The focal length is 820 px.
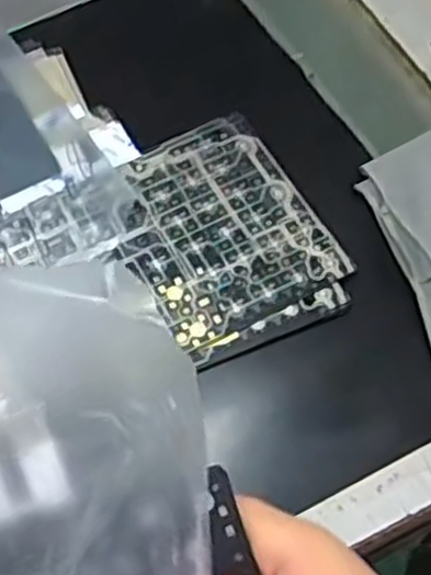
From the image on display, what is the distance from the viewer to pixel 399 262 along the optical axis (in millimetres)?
447

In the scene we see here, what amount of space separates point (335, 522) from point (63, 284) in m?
0.179

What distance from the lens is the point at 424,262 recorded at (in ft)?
1.453

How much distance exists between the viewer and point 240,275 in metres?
0.440

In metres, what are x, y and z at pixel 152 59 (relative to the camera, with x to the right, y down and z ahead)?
(-0.058, -0.204, 0.771)

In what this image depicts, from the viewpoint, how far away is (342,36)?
548 mm

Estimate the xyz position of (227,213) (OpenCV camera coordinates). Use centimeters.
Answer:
(0.6, -4.0, 46.1)

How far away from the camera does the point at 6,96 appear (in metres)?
0.502

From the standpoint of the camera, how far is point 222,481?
0.316 meters

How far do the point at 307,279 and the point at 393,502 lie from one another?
124 mm

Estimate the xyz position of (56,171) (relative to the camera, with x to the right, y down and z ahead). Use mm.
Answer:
(-91, -65, 472)

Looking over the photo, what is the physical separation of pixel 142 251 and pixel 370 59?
7.98 inches

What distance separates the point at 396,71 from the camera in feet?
1.743

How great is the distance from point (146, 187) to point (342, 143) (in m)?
0.123

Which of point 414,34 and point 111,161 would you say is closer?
point 111,161

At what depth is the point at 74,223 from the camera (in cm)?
45.5

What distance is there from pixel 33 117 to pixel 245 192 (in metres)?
0.135

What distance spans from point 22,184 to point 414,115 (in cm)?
23.2

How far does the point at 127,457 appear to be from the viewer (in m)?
0.308
